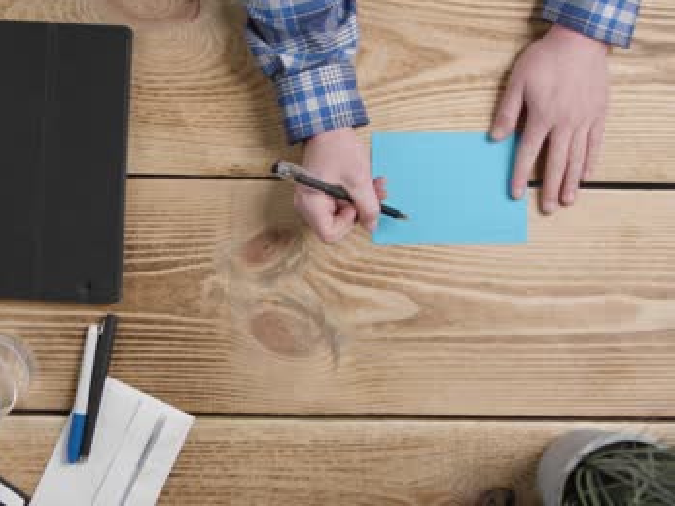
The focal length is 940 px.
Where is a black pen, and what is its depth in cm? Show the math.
Location: (98, 380)
Edges: (82, 458), (111, 316)
Apparent span = sqrt((111 - 82)^2 + (458 - 316)^2) = 145 px
True span ≈ 13.6 cm
Depth = focal length * true span / apparent span = 940 * 13.6 / 145 = 88.2 cm
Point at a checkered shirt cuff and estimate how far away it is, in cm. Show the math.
Location: (319, 102)
Edges: (283, 109), (356, 92)
Apparent span = sqrt((356 - 283)^2 + (109 - 92)^2) = 75 px
True span ≈ 7.1 cm
Depth = focal length * true span / apparent span = 940 * 7.1 / 75 = 89.0 cm
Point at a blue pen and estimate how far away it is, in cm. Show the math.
Location: (82, 396)
Edges: (71, 462), (94, 325)
Apparent span = sqrt((94 - 71)^2 + (462 - 325)^2) = 139 px
True span ≈ 12.9 cm
Depth = focal length * true span / apparent span = 940 * 12.9 / 139 = 87.2 cm
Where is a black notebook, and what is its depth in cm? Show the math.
Location: (37, 158)
Edges: (34, 24), (39, 298)
Apparent span = sqrt((39 - 34)^2 + (298 - 24)^2) = 274 px
True span ≈ 25.9 cm
Depth = focal length * true span / apparent span = 940 * 25.9 / 274 = 88.9 cm
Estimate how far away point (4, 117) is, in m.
0.891
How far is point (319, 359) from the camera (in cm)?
89.0
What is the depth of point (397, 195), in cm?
89.1
